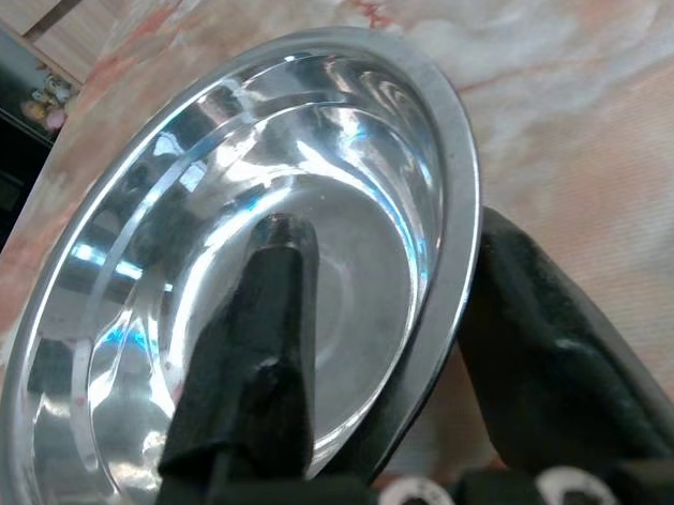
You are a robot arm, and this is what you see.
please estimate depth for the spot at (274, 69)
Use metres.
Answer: 0.141m
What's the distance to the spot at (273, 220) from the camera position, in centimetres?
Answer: 9.5cm
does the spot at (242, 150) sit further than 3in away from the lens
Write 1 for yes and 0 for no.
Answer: 1
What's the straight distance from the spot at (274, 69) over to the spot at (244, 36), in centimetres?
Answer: 16.7cm
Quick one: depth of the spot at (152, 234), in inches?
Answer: 6.5in
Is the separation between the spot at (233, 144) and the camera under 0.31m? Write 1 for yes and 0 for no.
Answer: 1
